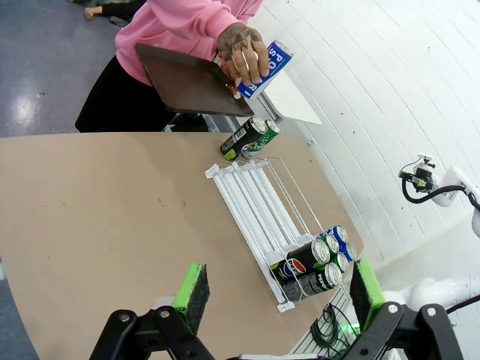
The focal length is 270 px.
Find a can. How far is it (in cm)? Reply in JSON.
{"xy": [250, 131], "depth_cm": 68.1}
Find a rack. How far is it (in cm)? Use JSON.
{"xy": [264, 198], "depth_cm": 75.1}
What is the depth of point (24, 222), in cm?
31.5
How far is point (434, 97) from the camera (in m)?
1.475
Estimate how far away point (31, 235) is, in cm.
31.4
